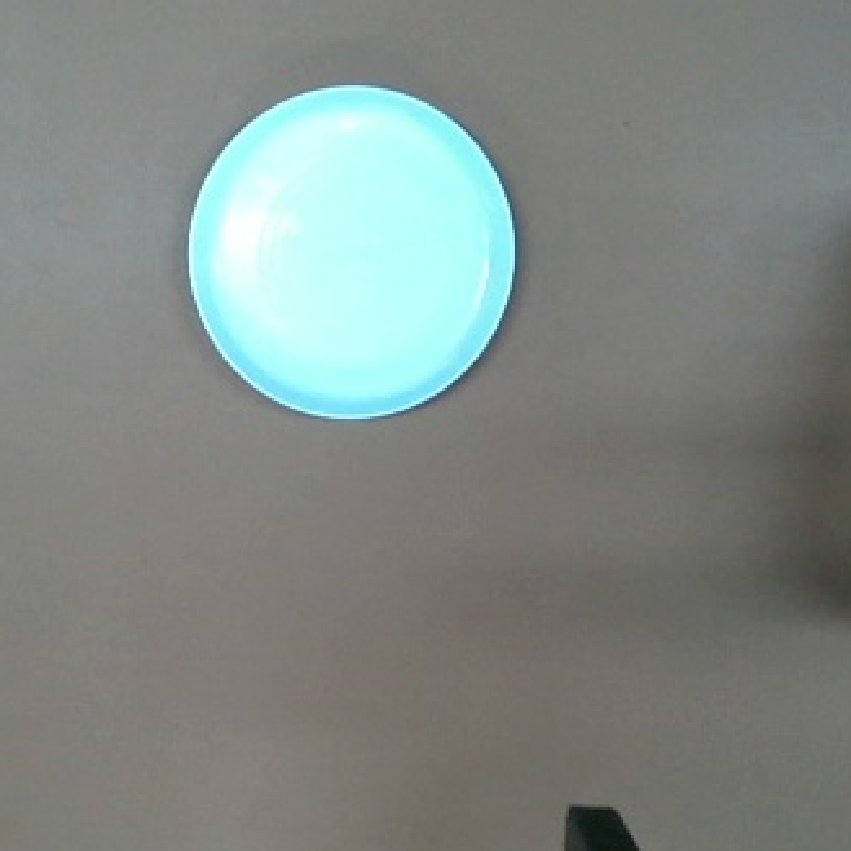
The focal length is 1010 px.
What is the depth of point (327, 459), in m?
0.607
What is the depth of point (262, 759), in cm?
64.4
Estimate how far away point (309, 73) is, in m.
0.569
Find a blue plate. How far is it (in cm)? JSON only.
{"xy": [350, 221], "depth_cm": 57.6}
